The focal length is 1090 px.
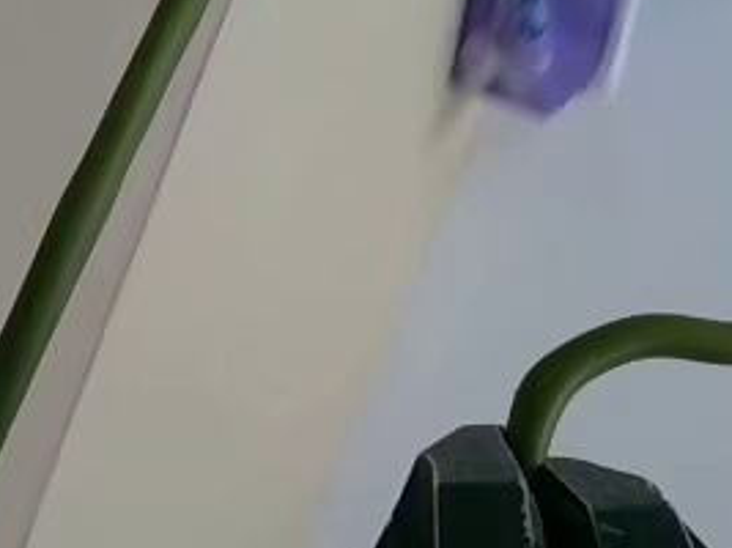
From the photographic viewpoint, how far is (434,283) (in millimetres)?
704

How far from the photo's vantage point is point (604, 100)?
0.691 m

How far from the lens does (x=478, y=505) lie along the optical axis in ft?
0.247

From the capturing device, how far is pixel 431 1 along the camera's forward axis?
22.79 inches

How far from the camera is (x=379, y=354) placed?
712mm

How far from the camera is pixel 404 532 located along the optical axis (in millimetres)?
75

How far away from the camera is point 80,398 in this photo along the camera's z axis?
360 mm

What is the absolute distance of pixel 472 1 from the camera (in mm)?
584
